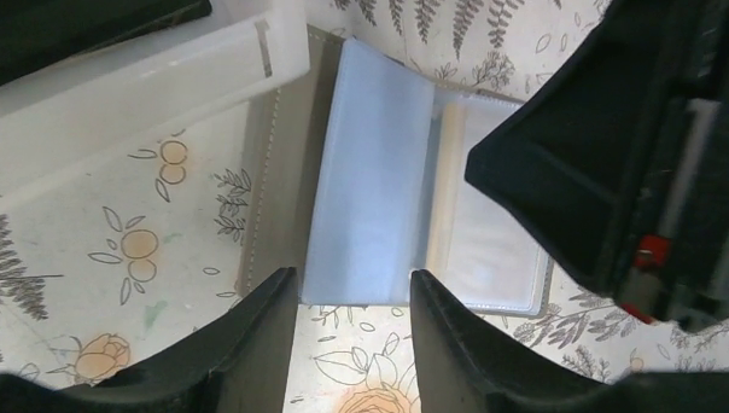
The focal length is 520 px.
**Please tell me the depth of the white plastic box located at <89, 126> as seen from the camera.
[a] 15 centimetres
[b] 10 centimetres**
[a] 15 centimetres

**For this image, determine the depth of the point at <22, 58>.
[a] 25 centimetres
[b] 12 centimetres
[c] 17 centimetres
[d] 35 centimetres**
[c] 17 centimetres

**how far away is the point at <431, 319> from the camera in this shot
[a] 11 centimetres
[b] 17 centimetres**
[a] 11 centimetres

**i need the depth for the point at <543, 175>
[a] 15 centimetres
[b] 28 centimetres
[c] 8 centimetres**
[a] 15 centimetres

